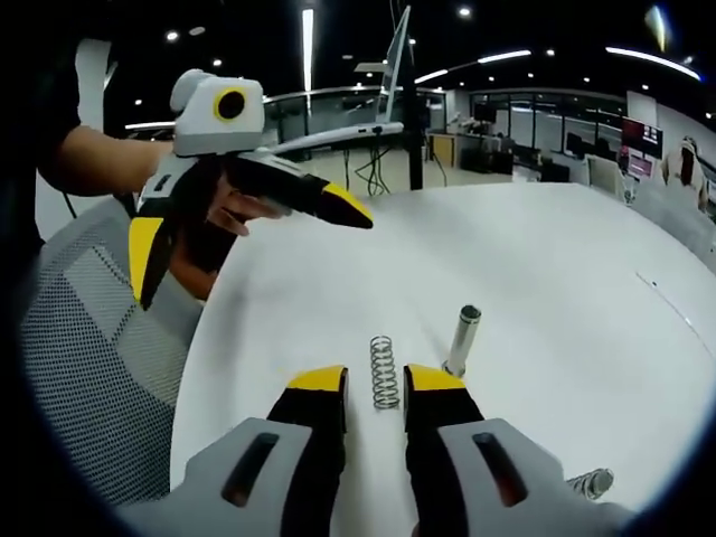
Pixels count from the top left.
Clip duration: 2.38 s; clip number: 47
What's the camera depth reading for the bare metal pin near (460, 339) in inches? Number only.

4.8

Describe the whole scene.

A white table stands in a large office-like room with a dark ceiling and bright strip lights. Small metal parts are on the table in front of a yellow-tipped gripper, and a second yellow-tipped gripper is held by a person at the left. Desks, screens and glass partitions can be seen in the background.

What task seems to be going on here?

The grippers seem to be used to pick up or assemble small metal parts such as springs and posts.

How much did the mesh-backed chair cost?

The photo can't show what the chair cost, so I can't tell.

How far does the loose spring near (383, 371) lie from the point of view of this shot in inches? Number only.

5.8

What's the as-the-crow-flies distance from the loose spring near (383, 371) to the bare metal pin near (460, 339) in inches? Number only.

2.2

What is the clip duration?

The clip duration is 2.38 s.

Depth to the surface at (248, 116), please. [inches] Number only.

5.6

